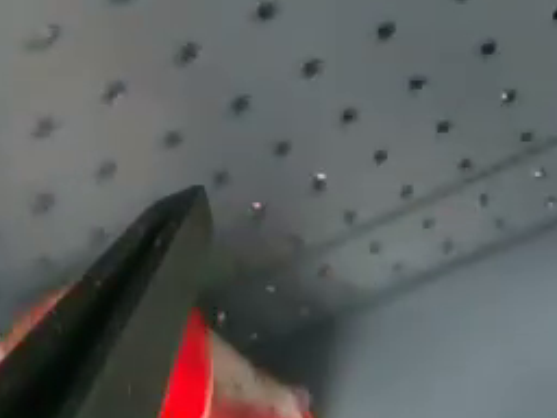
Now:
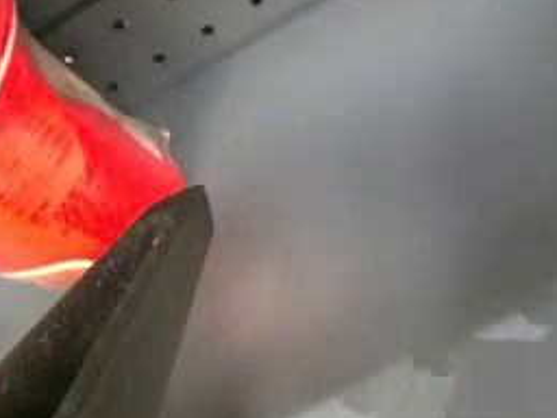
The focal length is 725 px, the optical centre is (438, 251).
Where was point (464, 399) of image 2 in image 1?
out of view
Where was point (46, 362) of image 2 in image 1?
on the gripper
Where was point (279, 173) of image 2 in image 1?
out of view
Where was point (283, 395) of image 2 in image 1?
out of view
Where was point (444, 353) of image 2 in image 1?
out of view
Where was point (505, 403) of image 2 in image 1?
out of view
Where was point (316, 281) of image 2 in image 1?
out of view
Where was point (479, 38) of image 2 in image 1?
out of view
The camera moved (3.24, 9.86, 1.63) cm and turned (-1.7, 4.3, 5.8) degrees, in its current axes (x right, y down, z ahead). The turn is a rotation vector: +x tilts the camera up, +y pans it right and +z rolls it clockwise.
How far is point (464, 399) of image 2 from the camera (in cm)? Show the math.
Same point in image 1: out of view, so can't triangulate
Depth by eye ≈ 23.2 cm
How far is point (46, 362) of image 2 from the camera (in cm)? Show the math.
Same point in image 1: it moves with the camera, so can't triangulate
Depth by eye ≈ 8.5 cm
